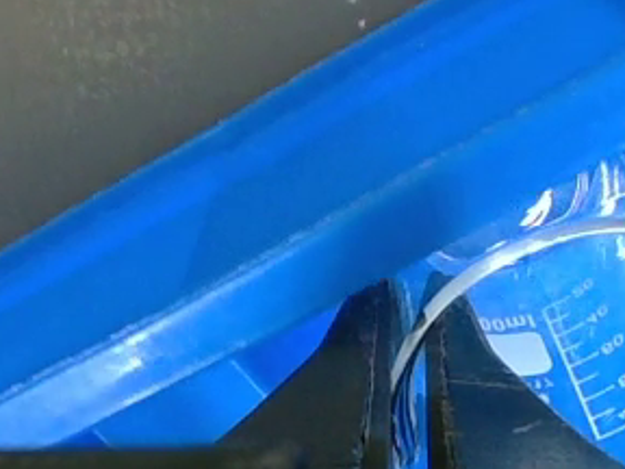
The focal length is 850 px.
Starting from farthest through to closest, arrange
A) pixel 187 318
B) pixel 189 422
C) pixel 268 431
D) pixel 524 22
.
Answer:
pixel 189 422 → pixel 524 22 → pixel 187 318 → pixel 268 431

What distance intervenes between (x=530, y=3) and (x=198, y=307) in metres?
0.075

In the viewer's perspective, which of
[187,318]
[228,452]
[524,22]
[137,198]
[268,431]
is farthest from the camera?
[137,198]

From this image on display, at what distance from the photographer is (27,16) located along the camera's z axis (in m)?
0.179

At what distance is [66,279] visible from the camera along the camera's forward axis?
16.3 cm

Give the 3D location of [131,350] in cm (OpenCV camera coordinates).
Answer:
(-2.3, 1.5, 11.3)

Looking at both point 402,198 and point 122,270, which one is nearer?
point 402,198

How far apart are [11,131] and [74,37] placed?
1.07 inches

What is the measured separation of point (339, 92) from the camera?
0.514ft

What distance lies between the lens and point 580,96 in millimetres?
90

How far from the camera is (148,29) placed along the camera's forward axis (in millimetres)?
178

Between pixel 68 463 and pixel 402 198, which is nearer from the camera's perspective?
pixel 68 463

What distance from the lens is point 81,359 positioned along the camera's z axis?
115mm

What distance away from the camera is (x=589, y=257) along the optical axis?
7.20 inches

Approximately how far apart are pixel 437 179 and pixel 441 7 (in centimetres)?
7.5

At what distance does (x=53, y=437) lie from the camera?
121 mm

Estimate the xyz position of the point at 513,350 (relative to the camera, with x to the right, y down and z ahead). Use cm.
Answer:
(4.6, 2.6, 19.1)

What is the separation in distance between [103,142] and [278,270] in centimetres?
10.0

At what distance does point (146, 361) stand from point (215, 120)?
85 mm

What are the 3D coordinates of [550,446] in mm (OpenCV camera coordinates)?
(22, 20, 79)

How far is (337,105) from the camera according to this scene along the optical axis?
0.152 meters

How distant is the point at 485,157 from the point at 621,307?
0.110 m
